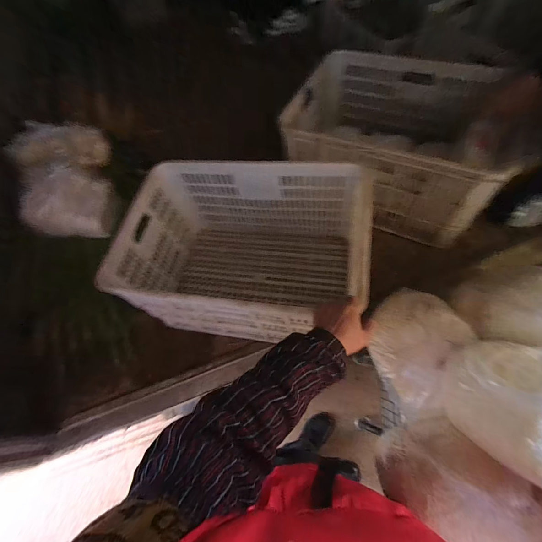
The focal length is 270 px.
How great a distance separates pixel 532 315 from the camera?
0.500 meters

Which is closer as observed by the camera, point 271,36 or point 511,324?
point 511,324

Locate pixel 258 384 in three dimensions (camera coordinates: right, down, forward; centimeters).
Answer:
(-1.7, 15.2, 36.3)

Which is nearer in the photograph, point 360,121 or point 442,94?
point 442,94

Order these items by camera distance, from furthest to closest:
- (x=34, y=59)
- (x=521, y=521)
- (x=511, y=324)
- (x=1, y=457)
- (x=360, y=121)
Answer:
(x=34, y=59)
(x=360, y=121)
(x=1, y=457)
(x=511, y=324)
(x=521, y=521)

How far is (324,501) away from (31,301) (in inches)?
36.15

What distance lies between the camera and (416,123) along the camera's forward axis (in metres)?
0.881

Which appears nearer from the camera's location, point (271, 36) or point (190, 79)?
point (190, 79)

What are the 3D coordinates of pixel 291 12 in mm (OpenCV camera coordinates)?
(111, -1383, 1450)

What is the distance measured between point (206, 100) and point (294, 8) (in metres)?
0.730

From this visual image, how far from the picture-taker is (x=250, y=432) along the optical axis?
32.5 cm

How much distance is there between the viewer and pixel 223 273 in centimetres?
92.7

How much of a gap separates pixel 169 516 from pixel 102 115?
1479mm

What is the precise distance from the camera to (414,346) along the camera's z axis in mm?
556

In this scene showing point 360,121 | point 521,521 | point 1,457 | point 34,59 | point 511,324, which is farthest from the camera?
point 34,59

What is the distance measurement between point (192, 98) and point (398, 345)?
138.3cm

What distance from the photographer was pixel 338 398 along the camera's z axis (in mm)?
1185

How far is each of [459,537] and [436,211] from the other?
69.8 cm

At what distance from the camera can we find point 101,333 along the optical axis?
862 mm

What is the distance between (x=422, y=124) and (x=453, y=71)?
142 millimetres

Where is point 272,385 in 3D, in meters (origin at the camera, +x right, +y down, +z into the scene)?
(0.002, 0.152, 0.359)

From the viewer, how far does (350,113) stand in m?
0.939

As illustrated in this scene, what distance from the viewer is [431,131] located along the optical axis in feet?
2.846
